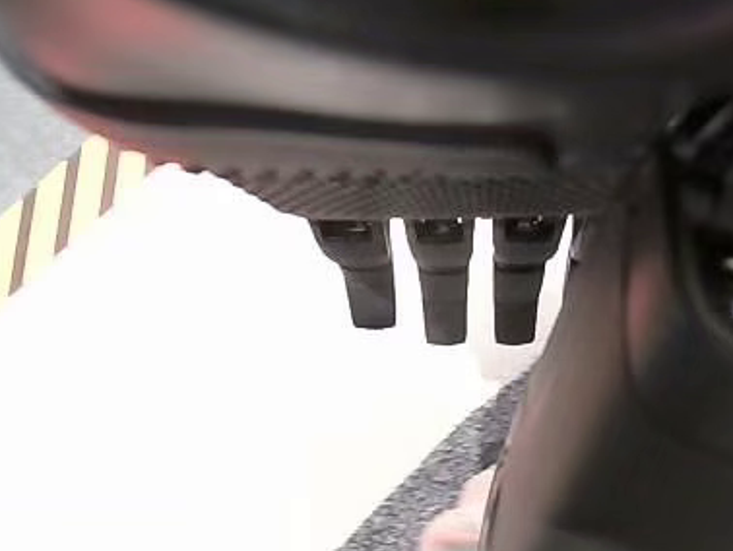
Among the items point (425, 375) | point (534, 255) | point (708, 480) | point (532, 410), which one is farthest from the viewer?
point (425, 375)

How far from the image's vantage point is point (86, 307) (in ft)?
2.026

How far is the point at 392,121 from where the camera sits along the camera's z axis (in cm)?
5.9

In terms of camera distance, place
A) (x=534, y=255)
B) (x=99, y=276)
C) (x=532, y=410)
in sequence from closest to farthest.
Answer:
(x=532, y=410), (x=534, y=255), (x=99, y=276)

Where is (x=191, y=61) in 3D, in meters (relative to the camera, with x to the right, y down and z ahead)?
(-0.015, -0.018, 0.059)

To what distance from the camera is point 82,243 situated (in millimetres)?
641

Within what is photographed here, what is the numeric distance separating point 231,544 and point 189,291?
23.8cm

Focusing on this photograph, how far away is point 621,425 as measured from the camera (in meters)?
0.062

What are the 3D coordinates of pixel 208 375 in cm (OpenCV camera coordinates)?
(-14.4, 9.5, 56.7)

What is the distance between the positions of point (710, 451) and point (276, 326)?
525 mm

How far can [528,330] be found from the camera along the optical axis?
173 millimetres

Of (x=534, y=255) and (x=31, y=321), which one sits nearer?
(x=534, y=255)

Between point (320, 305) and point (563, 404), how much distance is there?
49.6cm

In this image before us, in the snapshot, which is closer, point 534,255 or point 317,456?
point 534,255

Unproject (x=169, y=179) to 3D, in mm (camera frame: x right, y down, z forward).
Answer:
(-188, -89, 638)

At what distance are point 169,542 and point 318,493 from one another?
14.1 centimetres

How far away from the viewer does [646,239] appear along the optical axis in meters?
0.058

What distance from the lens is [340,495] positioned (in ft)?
1.657

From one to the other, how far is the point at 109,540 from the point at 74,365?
16.7 cm

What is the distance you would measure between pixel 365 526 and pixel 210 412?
0.588ft

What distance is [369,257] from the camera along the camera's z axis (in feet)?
0.488

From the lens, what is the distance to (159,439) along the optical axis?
0.560 m

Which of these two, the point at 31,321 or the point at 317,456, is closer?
the point at 317,456
